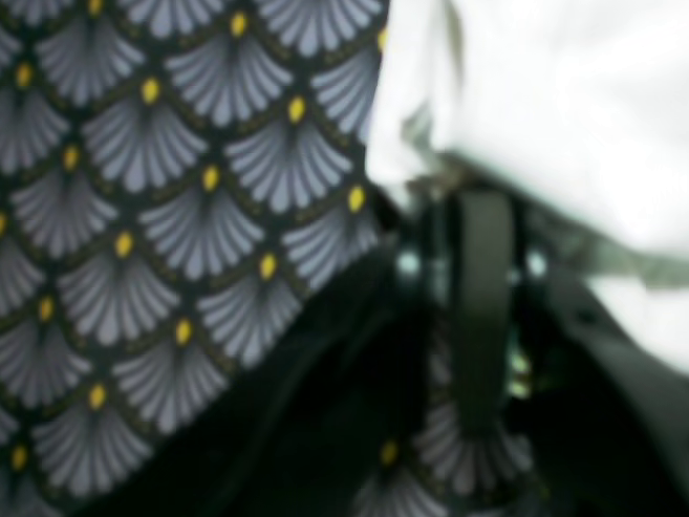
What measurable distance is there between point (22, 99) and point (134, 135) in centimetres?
3.6

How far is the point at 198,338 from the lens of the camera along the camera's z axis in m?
0.155

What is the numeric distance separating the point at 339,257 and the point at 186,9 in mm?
77

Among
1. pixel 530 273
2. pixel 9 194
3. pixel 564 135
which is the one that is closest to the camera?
pixel 530 273

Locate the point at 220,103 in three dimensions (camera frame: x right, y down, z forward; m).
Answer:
(-0.030, -0.040, 0.156)

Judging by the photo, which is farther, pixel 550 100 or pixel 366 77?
pixel 366 77

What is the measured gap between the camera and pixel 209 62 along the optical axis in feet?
0.515

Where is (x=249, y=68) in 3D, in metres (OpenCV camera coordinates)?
(-0.023, -0.048, 0.154)

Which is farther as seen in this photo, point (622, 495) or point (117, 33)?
point (117, 33)

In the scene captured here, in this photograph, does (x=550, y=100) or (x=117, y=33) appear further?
(x=117, y=33)

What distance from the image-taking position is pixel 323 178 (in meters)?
0.147

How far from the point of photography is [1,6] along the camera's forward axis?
177mm

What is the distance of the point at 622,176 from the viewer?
113 millimetres

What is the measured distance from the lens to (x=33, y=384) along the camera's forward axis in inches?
6.64

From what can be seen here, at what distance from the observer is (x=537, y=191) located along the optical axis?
0.367 feet

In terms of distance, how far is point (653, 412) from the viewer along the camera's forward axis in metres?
0.060

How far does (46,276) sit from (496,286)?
0.414ft

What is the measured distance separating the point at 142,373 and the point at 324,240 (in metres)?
0.060

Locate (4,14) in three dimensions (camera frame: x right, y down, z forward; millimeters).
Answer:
(-91, -67, 177)

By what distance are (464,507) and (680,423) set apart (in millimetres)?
84

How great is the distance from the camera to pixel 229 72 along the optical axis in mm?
155

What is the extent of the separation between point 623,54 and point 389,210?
0.209ft

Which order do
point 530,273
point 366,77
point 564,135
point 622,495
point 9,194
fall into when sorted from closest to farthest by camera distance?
point 622,495, point 530,273, point 564,135, point 366,77, point 9,194
